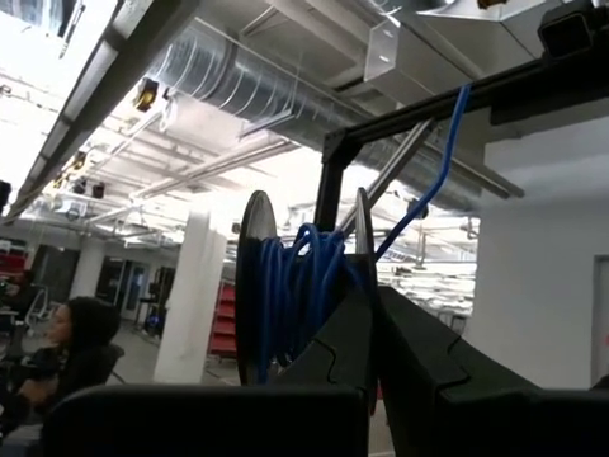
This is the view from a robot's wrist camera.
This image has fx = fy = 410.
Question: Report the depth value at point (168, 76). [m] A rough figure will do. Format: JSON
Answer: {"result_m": 2.44}

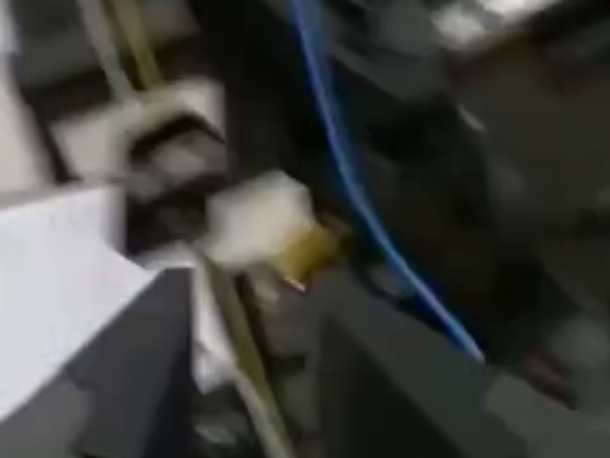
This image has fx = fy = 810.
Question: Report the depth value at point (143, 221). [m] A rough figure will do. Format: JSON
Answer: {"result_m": 0.29}

